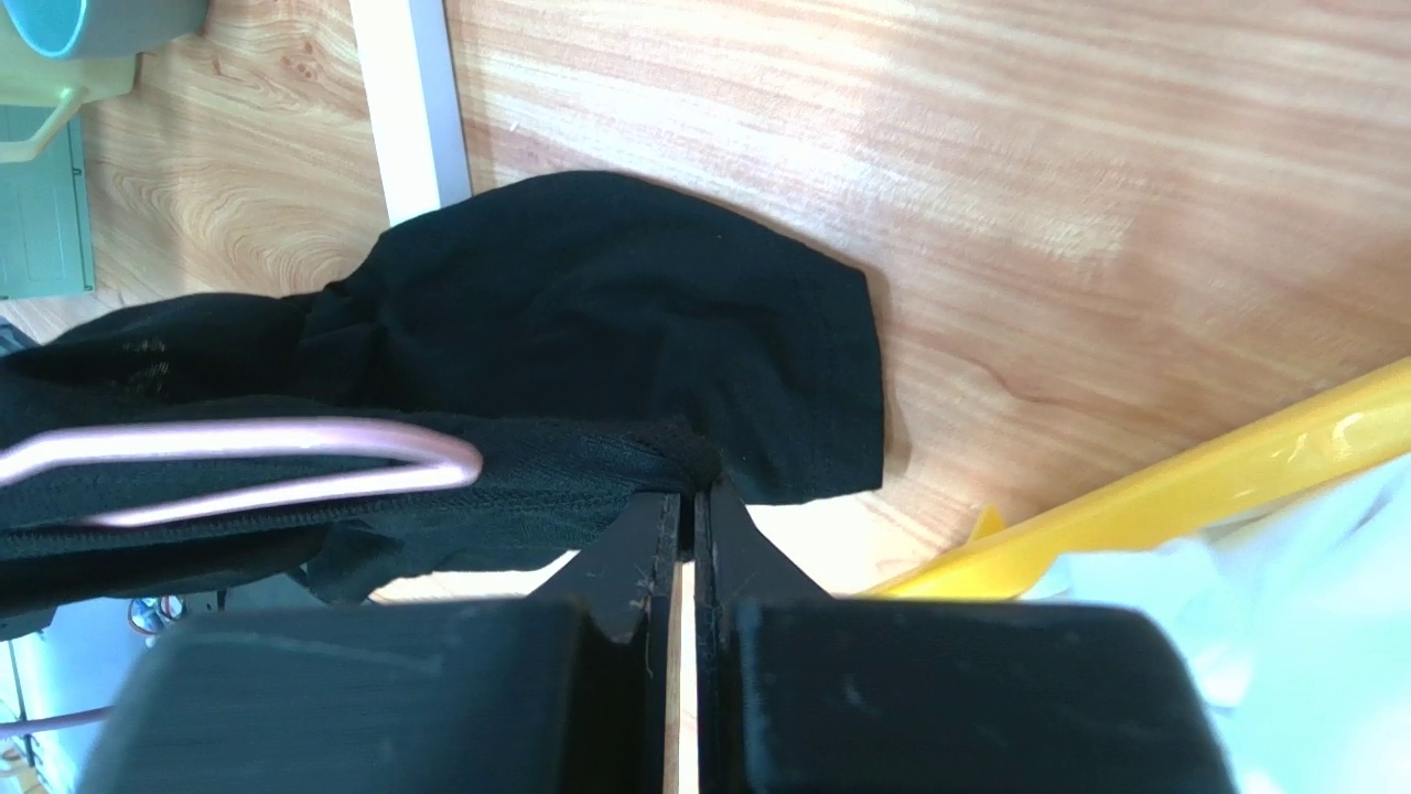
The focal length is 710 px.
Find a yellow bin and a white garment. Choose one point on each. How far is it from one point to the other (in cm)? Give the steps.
Yellow bin: at (1339, 433), depth ≈ 12.3 cm
White garment: at (1275, 593), depth ≈ 12.4 cm
Difference across the image ≈ 3.0 cm
Depth difference = 12.4 - 12.3 = 0.1 cm
Distance = sqrt(difference across the image^2 + depth difference^2) = sqrt(3.0^2 + 0.1^2) = 3.0 cm
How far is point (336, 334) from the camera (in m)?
0.297
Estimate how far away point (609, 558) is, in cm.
9.1
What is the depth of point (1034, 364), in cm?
20.1
